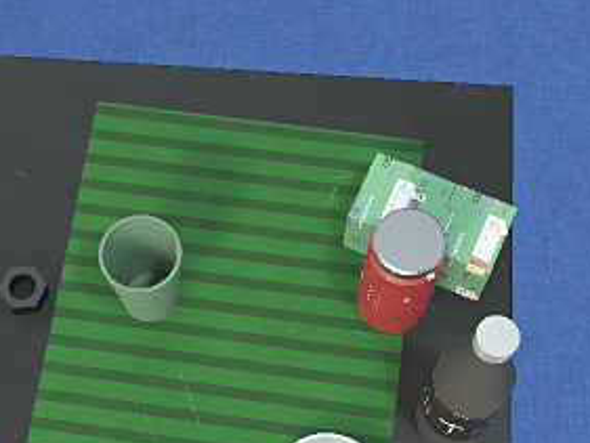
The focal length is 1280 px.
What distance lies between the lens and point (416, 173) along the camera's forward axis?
1122 millimetres

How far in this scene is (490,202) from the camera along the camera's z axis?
111.3 centimetres

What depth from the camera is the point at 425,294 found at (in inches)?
41.68

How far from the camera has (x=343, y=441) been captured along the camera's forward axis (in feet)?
3.54

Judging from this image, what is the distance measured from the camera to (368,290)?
1077 millimetres

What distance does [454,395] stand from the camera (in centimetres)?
97.0

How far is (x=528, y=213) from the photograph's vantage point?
7.087ft
